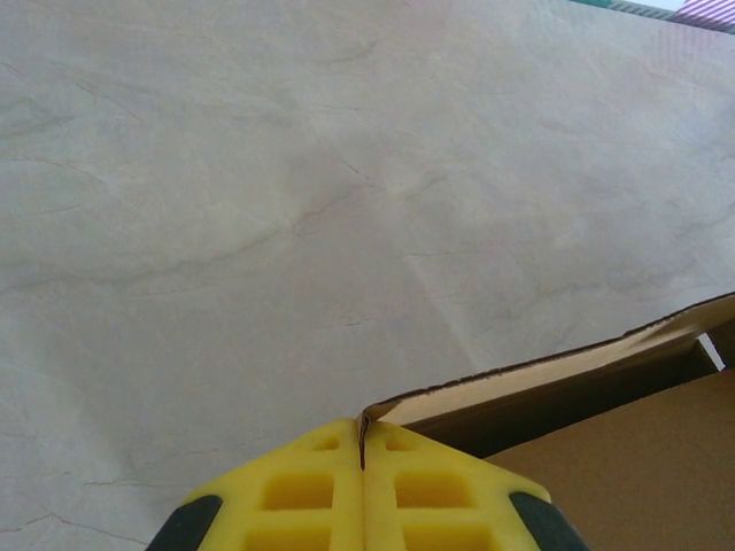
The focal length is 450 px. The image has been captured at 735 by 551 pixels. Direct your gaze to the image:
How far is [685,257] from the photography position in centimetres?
35.7

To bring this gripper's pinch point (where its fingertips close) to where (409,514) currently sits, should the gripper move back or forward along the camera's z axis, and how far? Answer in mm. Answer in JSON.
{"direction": "back", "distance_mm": 33}

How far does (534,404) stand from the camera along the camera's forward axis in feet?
0.424

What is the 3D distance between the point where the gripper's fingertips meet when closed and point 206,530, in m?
0.042

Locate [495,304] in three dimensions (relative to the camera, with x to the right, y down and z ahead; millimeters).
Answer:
(90, 19, 301)

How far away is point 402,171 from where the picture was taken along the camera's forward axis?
0.331 metres

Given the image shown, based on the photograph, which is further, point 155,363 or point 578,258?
point 578,258

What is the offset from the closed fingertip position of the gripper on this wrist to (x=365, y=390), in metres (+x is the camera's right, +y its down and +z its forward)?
(0.002, 0.030, 0.166)

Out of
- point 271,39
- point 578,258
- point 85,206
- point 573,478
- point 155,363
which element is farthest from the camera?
point 271,39

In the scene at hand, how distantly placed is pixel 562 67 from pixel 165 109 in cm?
35.7

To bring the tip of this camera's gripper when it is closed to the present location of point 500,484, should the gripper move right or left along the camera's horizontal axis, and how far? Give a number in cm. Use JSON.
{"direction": "right", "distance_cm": 2.0}

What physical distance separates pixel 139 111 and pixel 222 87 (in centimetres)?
6.0

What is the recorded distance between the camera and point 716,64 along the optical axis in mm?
488

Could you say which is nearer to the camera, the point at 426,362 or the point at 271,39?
the point at 426,362

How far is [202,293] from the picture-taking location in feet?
0.858

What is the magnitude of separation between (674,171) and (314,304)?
13.82 inches

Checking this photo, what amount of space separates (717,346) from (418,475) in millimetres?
138

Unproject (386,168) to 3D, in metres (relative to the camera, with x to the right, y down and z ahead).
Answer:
(0.019, -0.079, 0.329)

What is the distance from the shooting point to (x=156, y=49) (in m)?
0.329

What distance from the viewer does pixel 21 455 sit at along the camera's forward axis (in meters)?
0.211

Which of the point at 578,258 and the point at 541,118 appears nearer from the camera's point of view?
the point at 578,258

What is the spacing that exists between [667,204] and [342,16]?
1.055 ft

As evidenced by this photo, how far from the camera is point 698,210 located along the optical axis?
38.4 cm

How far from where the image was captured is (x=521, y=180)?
0.353 m

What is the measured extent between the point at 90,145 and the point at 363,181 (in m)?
0.179

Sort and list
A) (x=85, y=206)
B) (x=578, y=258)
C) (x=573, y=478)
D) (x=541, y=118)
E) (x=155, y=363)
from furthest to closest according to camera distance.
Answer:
(x=541, y=118) > (x=578, y=258) > (x=85, y=206) > (x=155, y=363) > (x=573, y=478)

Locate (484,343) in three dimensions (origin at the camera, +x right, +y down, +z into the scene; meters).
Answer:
(0.078, 0.043, 0.287)
